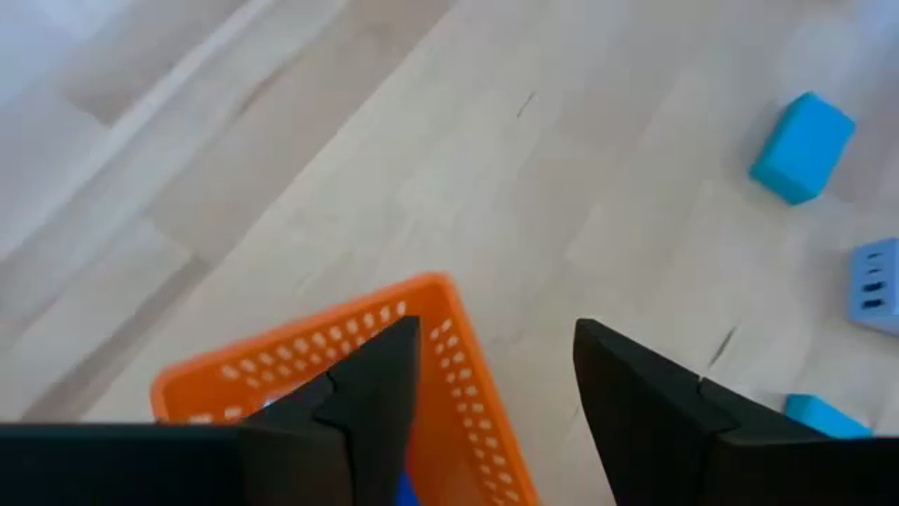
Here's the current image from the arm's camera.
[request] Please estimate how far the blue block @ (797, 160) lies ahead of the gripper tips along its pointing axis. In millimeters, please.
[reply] 170
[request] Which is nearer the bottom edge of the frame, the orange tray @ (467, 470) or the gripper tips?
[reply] the orange tray @ (467, 470)
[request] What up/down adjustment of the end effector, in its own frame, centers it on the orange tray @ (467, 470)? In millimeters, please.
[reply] down: 109
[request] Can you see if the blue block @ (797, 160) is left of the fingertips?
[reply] no
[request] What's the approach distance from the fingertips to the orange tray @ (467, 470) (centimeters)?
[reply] 6.7
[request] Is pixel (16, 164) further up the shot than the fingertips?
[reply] yes
